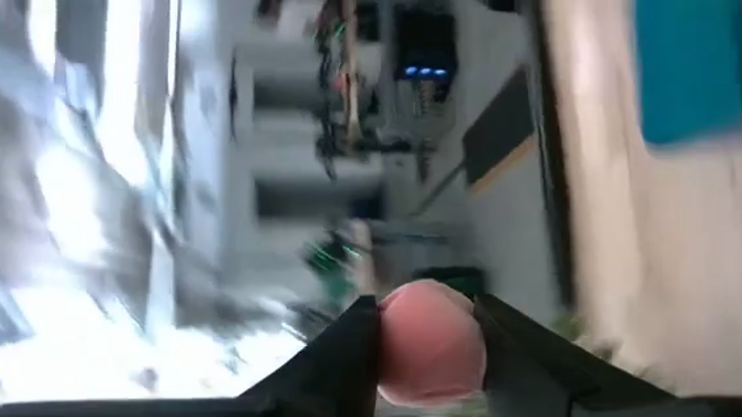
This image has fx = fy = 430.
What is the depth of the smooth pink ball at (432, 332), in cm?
9.8
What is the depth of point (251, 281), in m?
3.745
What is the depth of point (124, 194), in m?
3.177
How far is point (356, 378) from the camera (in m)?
0.069
